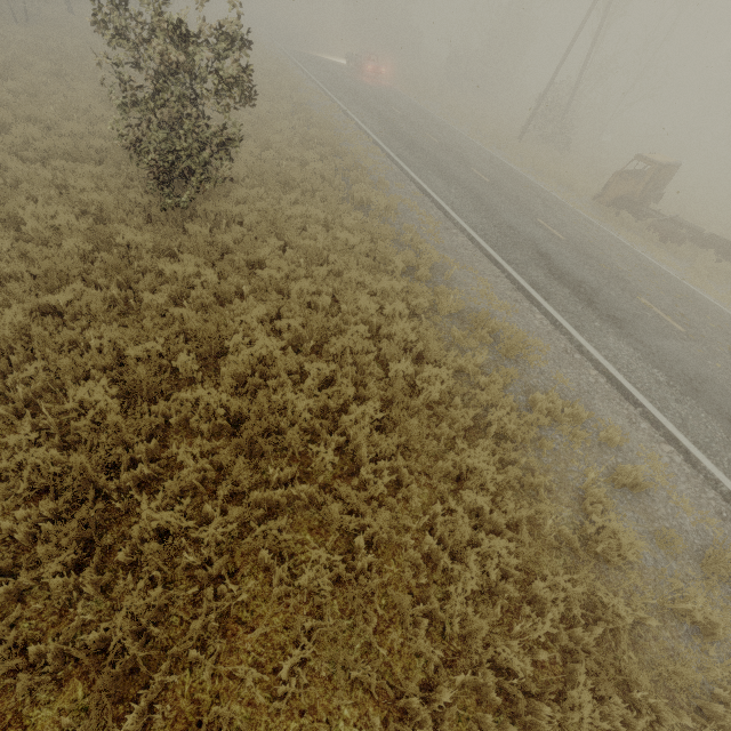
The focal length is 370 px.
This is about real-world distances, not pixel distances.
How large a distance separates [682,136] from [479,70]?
876 inches

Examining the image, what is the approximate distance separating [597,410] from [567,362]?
1.37 metres

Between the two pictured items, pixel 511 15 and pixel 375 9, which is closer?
pixel 511 15

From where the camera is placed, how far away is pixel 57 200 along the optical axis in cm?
867

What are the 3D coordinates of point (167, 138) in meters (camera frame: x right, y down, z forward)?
(-4.33, -4.96, 7.99)

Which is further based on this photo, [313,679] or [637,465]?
[637,465]

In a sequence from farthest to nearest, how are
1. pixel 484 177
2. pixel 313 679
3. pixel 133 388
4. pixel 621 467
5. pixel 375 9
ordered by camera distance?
1. pixel 375 9
2. pixel 484 177
3. pixel 621 467
4. pixel 133 388
5. pixel 313 679

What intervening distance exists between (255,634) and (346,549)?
4.53 feet

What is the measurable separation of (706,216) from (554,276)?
16221mm

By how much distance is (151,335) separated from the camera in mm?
6047

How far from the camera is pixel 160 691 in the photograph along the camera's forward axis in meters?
3.59

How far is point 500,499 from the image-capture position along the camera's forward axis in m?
5.58

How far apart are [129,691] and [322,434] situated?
11.1ft

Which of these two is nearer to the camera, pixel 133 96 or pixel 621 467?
pixel 621 467

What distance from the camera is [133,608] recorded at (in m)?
3.56

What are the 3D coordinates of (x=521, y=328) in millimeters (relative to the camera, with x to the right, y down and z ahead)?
(3849, -916, 9023)

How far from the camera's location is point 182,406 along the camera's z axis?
230 inches

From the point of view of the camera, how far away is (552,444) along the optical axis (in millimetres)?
6324

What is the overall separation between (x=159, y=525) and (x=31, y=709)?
171cm

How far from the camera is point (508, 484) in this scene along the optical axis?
595 centimetres

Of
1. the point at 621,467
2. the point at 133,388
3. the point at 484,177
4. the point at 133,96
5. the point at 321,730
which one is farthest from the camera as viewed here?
the point at 484,177

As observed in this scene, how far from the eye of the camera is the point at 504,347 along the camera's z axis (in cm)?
796
